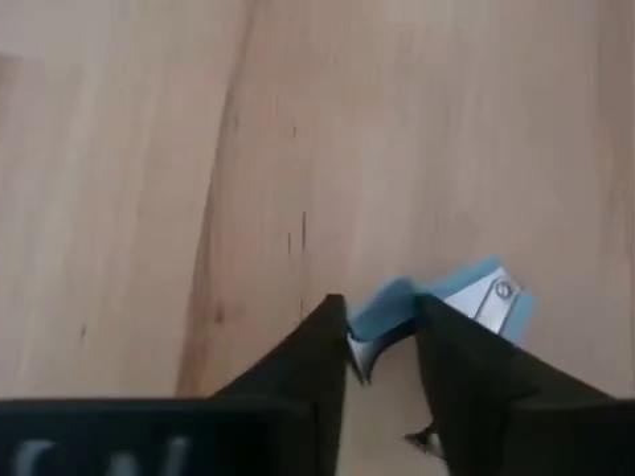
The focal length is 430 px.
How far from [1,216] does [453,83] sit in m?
0.147

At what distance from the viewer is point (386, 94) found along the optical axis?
139 millimetres

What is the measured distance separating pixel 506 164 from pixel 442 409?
85 millimetres

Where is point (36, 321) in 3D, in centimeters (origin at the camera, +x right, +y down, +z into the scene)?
(-8.1, 2.4, 12.9)

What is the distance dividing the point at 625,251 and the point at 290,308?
0.107m

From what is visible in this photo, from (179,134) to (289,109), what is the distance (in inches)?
1.39

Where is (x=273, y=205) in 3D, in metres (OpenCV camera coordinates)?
(-0.013, -0.010, 0.133)

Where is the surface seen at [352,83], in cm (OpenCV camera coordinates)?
(1.2, -5.0, 14.0)

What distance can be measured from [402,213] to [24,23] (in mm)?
137

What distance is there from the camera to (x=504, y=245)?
130 mm

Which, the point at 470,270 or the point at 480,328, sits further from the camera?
the point at 470,270

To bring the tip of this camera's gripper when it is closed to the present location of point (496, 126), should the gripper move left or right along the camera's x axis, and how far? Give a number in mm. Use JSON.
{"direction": "right", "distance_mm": 42}

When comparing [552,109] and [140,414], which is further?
[552,109]

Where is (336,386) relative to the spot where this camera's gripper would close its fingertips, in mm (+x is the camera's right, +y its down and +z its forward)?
(-14, 8, -27)

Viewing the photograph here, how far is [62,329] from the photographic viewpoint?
0.128 meters

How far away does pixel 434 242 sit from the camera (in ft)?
0.429

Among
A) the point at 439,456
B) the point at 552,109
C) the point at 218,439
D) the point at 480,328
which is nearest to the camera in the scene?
the point at 218,439

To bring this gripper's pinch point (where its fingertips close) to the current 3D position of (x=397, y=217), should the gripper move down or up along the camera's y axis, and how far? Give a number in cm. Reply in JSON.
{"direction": "up", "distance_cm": 2.7}

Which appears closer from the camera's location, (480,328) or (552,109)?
(480,328)

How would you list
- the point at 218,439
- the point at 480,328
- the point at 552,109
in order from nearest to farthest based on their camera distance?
the point at 218,439, the point at 480,328, the point at 552,109

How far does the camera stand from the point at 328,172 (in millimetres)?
135

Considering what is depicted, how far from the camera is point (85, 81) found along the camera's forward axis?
14.1cm

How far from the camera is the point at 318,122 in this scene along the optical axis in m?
0.138

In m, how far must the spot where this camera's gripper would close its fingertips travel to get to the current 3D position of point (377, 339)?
0.006

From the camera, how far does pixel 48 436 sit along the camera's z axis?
36mm

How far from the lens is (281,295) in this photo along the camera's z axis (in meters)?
0.129

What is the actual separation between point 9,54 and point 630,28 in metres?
0.208
